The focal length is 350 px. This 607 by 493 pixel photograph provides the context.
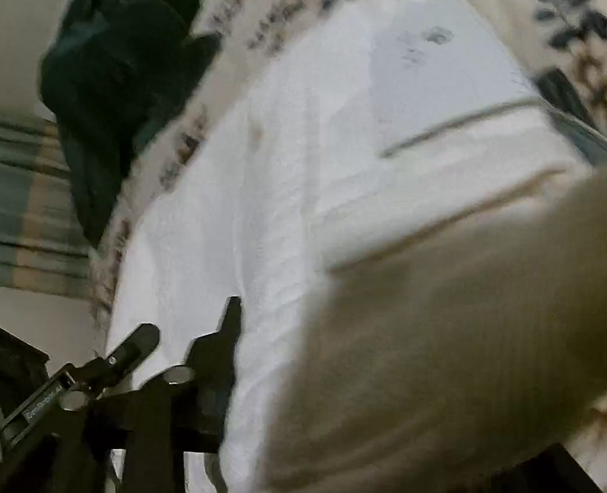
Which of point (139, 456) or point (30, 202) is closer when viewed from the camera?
point (139, 456)

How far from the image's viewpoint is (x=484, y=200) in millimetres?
86

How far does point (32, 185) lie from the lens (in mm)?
1495

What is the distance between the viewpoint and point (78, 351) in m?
1.373

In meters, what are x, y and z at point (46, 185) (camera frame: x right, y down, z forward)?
(-1.412, -0.311, 1.555)

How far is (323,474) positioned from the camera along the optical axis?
62 mm

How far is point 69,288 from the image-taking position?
59.95 inches

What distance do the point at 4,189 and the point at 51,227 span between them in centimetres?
35.8

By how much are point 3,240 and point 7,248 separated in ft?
0.164

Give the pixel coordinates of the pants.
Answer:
(301,173)

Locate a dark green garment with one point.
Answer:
(125, 58)

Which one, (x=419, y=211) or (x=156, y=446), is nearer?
(x=156, y=446)

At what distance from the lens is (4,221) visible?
132.2 centimetres

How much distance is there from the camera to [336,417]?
70 mm

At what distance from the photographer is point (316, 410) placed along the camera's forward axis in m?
0.072

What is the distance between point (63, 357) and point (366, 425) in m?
1.722

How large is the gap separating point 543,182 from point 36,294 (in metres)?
1.973

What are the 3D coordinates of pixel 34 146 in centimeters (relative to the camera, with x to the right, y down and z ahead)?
(-154.4, -54.6, 153.7)

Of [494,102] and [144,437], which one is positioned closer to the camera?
[144,437]
